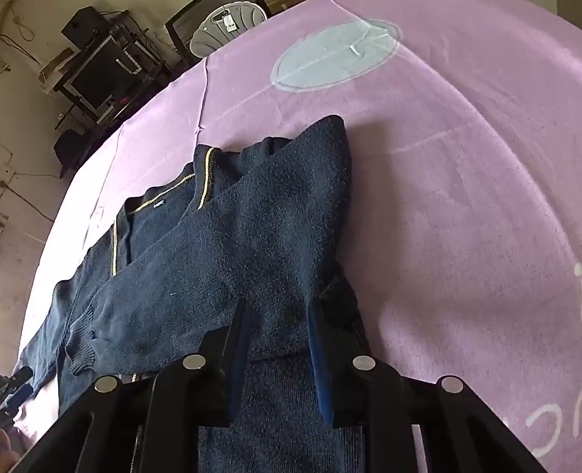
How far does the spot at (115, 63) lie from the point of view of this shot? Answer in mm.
around 1180 millimetres
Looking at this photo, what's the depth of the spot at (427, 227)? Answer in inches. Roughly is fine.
around 6 inches
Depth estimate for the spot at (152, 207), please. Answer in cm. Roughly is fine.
around 28 centimetres
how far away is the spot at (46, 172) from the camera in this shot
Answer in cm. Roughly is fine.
around 115 centimetres
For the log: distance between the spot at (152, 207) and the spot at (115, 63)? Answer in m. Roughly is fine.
around 1.51 metres
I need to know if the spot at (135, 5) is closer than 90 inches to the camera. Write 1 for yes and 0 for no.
1
